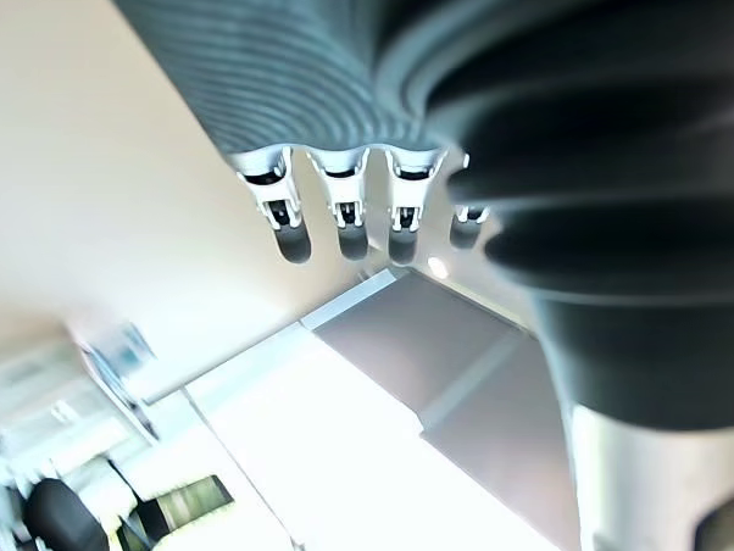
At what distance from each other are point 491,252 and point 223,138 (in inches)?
2.78

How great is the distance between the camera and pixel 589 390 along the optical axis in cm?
7.8

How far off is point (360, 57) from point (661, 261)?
0.06m

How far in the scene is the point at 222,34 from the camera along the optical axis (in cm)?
7.0

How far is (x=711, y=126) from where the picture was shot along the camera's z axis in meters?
0.05

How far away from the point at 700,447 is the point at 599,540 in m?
0.06

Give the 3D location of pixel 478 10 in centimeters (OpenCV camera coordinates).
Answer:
(1.6, -3.8, 5.5)

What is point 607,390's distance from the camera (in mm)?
75

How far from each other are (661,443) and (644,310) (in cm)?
3.2

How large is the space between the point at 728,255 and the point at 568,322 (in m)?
0.03

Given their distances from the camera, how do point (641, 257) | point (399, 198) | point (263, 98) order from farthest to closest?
1. point (399, 198)
2. point (263, 98)
3. point (641, 257)

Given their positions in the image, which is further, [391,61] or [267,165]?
[267,165]

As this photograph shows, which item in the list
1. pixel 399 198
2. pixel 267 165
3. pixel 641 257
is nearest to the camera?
pixel 641 257

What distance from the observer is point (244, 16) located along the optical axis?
6.7 cm

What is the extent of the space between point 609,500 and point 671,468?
26mm

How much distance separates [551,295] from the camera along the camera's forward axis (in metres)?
0.07

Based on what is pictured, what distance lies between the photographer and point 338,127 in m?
0.09

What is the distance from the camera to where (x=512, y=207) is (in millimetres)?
72

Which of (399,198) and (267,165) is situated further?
(399,198)

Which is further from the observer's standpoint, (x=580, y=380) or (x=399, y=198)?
(x=399, y=198)

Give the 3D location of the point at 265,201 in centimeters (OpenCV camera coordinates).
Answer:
(-3.6, -2.6, 13.2)

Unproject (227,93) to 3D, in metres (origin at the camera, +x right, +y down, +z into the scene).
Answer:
(-0.030, -0.039, 0.082)

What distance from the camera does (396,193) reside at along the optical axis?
0.14 m
